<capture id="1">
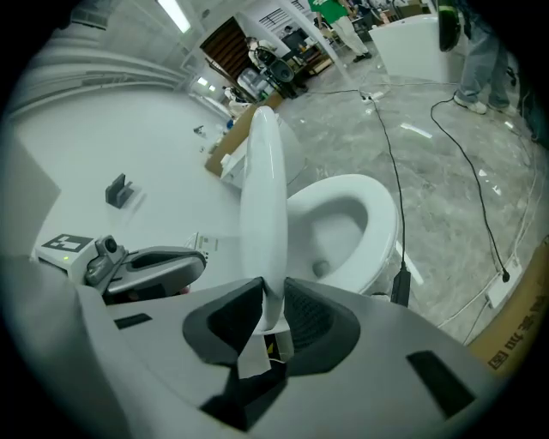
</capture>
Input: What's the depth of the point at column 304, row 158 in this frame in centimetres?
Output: 109.1 cm
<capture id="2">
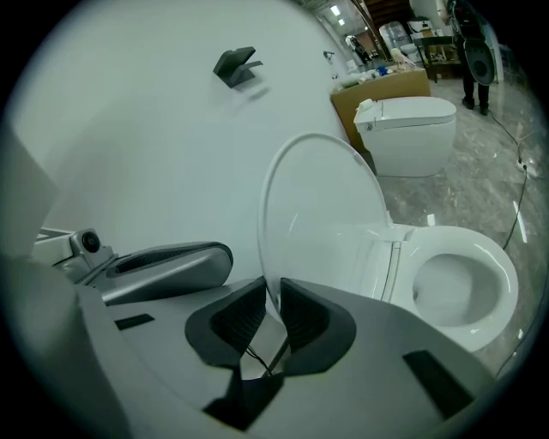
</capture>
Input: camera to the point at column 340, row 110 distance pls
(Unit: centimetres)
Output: 85.2 cm
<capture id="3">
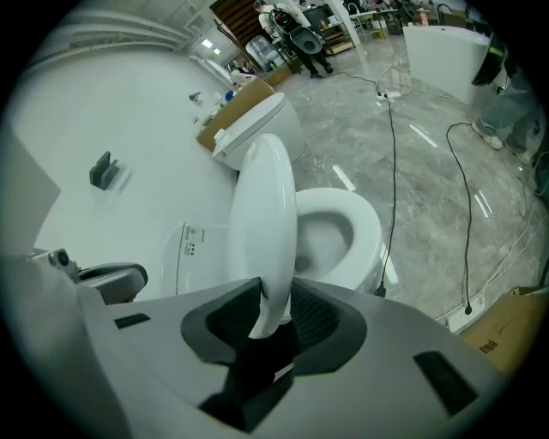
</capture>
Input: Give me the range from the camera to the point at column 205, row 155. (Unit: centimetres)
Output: 110.1 cm
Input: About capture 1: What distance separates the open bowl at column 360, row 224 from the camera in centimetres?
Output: 37.4 cm
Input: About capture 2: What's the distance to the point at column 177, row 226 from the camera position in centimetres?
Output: 28.6 cm
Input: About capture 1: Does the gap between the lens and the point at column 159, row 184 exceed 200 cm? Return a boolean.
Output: false
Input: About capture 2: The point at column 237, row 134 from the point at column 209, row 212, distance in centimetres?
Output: 26.7 cm
